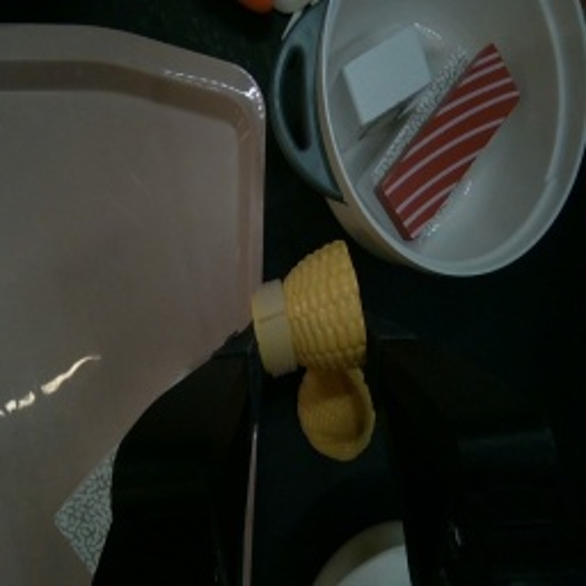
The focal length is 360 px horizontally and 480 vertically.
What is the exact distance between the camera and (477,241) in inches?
6.36

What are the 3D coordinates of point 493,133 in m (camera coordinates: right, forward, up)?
(0.095, 0.170, 0.056)

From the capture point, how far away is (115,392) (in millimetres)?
159

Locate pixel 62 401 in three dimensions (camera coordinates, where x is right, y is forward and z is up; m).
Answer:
(-0.101, 0.155, -0.036)

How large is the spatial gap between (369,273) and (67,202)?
142 millimetres

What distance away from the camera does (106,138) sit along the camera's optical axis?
160 mm

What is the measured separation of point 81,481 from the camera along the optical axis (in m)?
0.155

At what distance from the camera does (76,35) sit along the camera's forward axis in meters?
0.151

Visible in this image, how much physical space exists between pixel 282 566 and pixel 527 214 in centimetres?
16.5

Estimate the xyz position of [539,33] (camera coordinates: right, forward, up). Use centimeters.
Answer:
(11.0, 16.1, 8.7)

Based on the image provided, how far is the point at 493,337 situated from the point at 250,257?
132 mm

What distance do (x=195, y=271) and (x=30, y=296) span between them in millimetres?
71

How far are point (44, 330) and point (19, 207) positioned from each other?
4.2 cm

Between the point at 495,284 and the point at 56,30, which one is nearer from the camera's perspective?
the point at 56,30

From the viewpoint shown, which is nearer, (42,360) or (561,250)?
(42,360)

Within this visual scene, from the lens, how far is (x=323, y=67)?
135 mm

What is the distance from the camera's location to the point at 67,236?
0.157 m

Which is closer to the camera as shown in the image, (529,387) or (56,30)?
(56,30)

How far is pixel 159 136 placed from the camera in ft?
0.537

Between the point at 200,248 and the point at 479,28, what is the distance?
15.7 centimetres

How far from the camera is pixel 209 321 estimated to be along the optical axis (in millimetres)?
166
